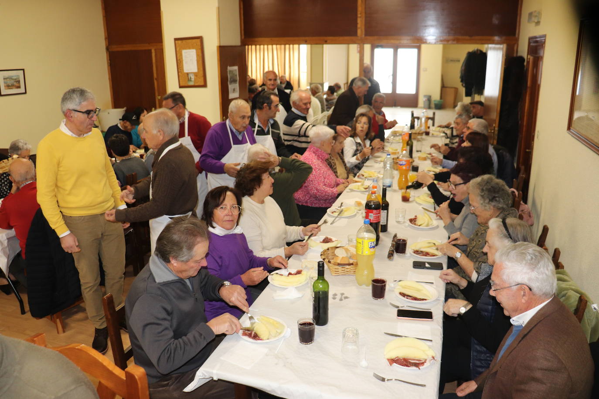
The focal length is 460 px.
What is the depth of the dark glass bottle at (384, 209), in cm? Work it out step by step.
Edge pixels: (386, 187), (383, 232)
Actual span ≈ 32.5 cm
Apparent span = √((386 - 383)² + (232 - 187)²) = 45 px
Distance from the camera = focal length · actual span / apparent span = 460 · 32.5 / 45 = 332.2 cm
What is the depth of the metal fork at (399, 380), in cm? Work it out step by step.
Edge pixels: (373, 375), (424, 387)
Actual span ≈ 20.5 cm
Apparent span = √((424 - 373)² + (387 - 375)²) = 52 px
Distance from the camera = focal length · actual span / apparent span = 460 · 20.5 / 52 = 181.3 cm
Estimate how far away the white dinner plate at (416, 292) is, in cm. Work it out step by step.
Edge pixels: (394, 289), (438, 295)
Actual span ≈ 23.3 cm
Apparent span = √((438 - 394)² + (295 - 289)²) = 44 px
Distance from the camera = focal length · actual span / apparent span = 460 · 23.3 / 44 = 243.6 cm
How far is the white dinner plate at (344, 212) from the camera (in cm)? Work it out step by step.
Edge pixels: (327, 214), (357, 210)
Actual span ≈ 25.1 cm
Apparent span = √((357 - 327)² + (214 - 210)²) = 30 px
Distance from the camera = focal length · actual span / apparent span = 460 · 25.1 / 30 = 384.9 cm
